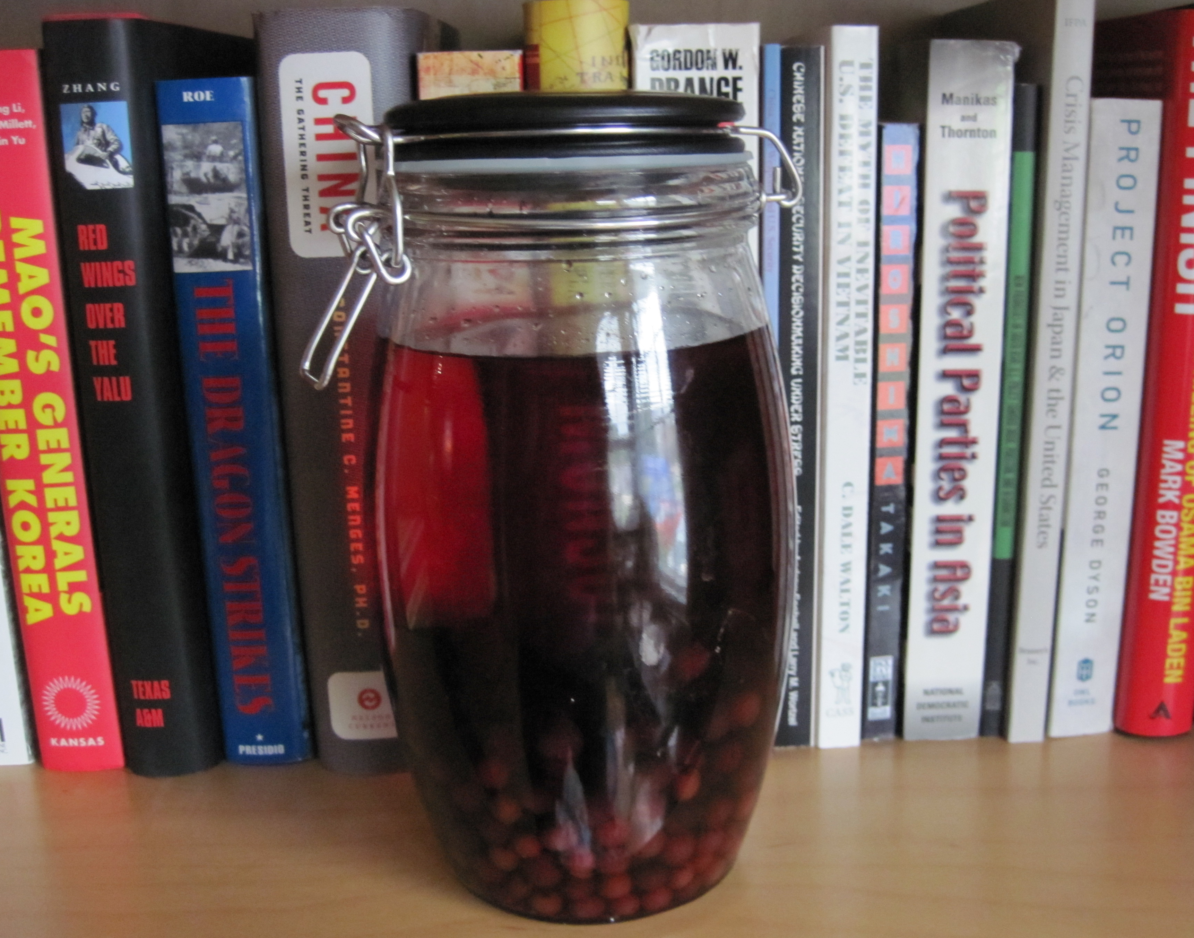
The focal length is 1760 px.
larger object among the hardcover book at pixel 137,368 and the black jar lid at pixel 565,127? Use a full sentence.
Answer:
Regardless of how they appear in the image, the bigger of the hardcover book at pixel 137,368 and the black jar lid at pixel 565,127 is the hardcover book.
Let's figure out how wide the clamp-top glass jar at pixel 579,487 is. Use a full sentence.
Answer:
Side to side, the width of the clamp-top glass jar at pixel 579,487 is about 10.8cm.
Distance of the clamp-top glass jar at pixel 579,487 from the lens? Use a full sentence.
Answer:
From the viewpoint of this photo, the clamp-top glass jar at pixel 579,487 is 45.3cm away.
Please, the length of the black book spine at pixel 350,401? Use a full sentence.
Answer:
The true length of the black book spine at pixel 350,401, not its pixel size, is 23.5cm.
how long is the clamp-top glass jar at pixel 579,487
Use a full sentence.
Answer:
In real life, the clamp-top glass jar at pixel 579,487 is about 21.7cm long.
